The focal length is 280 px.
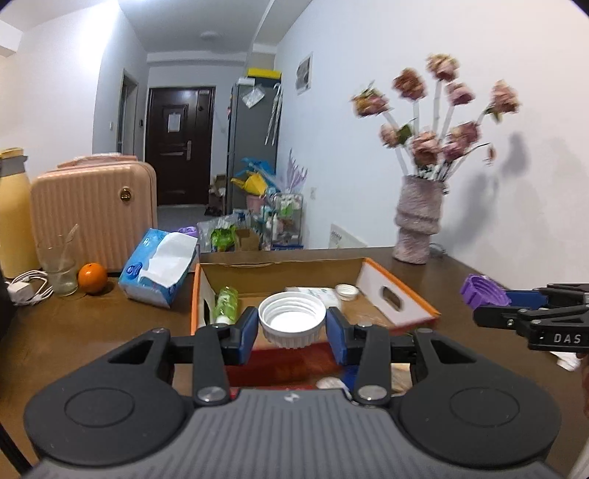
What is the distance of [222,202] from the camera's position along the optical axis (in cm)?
393.4

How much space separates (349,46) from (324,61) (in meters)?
0.407

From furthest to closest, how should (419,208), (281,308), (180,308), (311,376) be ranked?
1. (419,208)
2. (180,308)
3. (311,376)
4. (281,308)

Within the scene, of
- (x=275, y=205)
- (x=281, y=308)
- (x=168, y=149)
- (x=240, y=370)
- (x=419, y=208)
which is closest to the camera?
(x=281, y=308)

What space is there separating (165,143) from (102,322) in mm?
4583

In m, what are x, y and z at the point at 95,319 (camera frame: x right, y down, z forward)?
(-0.333, 0.123, 0.362)

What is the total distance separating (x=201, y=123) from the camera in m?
4.193

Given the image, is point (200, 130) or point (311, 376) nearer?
point (311, 376)

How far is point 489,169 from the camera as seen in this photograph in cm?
64.5

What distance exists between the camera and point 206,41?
3096 millimetres

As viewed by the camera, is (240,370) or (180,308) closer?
(240,370)

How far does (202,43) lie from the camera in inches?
124.74

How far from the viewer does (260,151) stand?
9.831 feet

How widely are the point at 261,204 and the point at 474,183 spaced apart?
209.5 centimetres

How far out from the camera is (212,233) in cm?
264.2

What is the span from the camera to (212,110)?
13.630 feet

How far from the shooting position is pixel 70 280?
1.364 ft

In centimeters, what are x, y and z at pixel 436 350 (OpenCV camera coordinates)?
(5.2, 3.8, 8.6)

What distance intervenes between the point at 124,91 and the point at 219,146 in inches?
77.74

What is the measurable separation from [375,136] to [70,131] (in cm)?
270.4

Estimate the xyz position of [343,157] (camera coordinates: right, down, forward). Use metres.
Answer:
(0.303, -0.533, 1.592)

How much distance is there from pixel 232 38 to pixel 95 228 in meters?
3.985

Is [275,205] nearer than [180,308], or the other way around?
[180,308]
